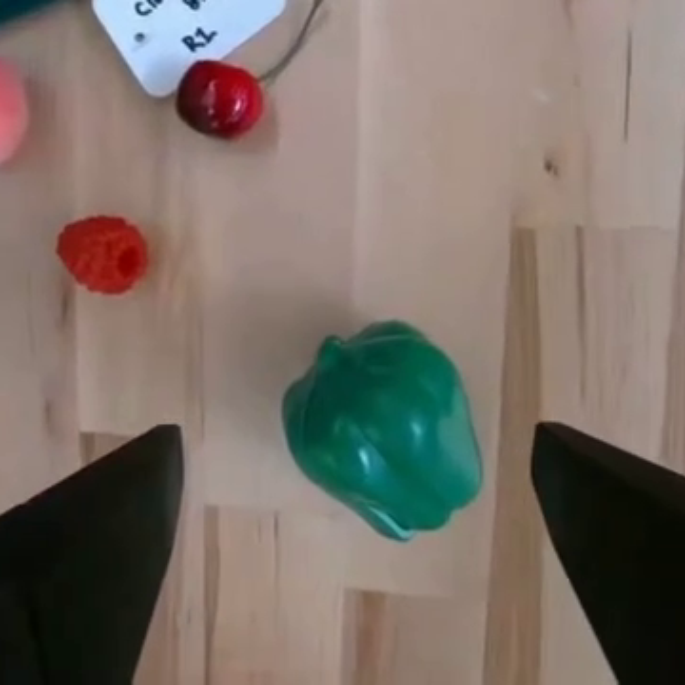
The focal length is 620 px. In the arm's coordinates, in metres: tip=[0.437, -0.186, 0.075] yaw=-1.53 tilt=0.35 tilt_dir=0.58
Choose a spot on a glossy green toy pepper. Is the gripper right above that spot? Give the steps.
Glossy green toy pepper: at (381, 436)
Spot straight below the gripper: (379, 416)
Gap right in the image ≈ 0.000 m
Gap up in the image ≈ -0.005 m
Image right, in the arm's axes = (cos(yaw), sin(yaw)) = (cos(-1.53), sin(-1.53)) = (0.041, -0.999)
Image up, in the arm's axes = (-sin(yaw), cos(yaw)) = (0.999, 0.041)
Move = gap right × image right + gap up × image up = 0.000 × (0.041, -0.999) + (-0.005) × (0.999, 0.041) = (-0.005, 0.000) m
Goal = tip + move = (0.437, -0.186) + (-0.005, 0.000) = (0.432, -0.186) m
Length of the move = √((-0.005)² + 0.000²) = 0.005 m
Lined up (within 0.02 m)? 0.005 < 0.02, so yes
